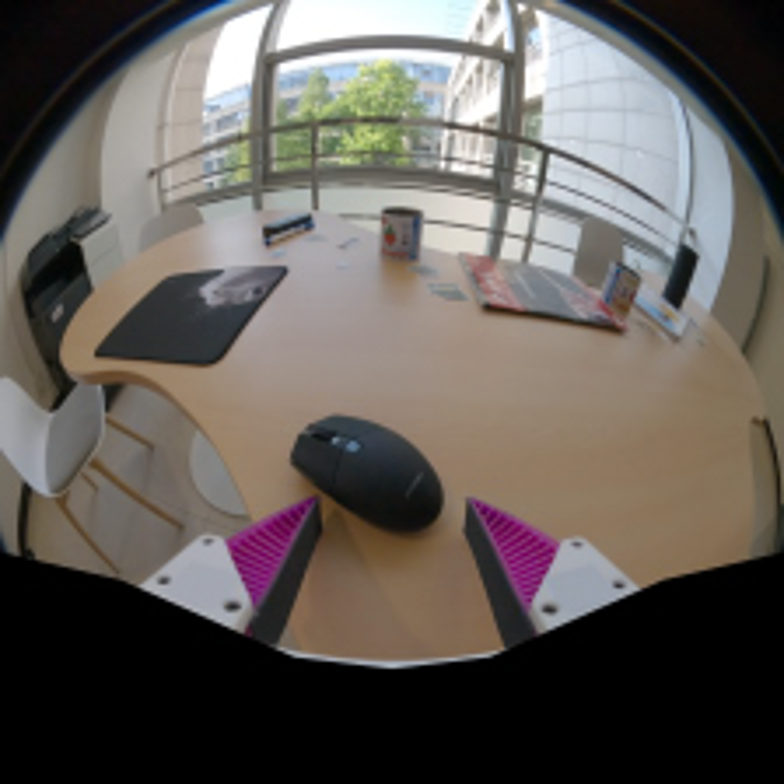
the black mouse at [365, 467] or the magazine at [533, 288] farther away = the magazine
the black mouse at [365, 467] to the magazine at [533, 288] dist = 42.1 cm
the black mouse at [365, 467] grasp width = 5.7 cm
